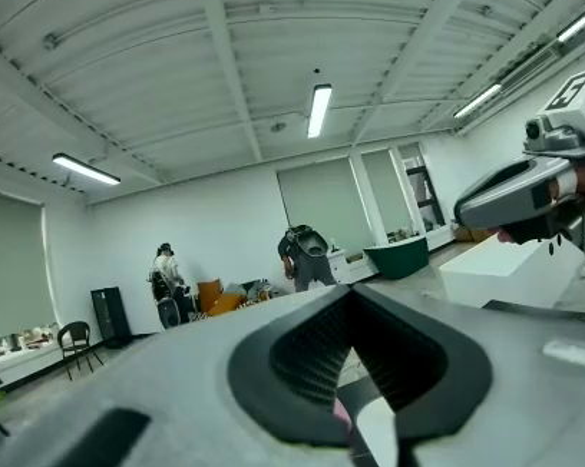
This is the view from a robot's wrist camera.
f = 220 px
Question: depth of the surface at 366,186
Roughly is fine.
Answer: ~4.2 m

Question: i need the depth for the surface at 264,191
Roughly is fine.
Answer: ~4.1 m

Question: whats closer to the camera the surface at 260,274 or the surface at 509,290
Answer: the surface at 509,290

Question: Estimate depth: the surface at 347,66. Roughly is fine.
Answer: ~1.9 m

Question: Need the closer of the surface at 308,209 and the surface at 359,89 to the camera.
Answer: the surface at 359,89

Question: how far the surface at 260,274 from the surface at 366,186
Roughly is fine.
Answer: ~2.7 m

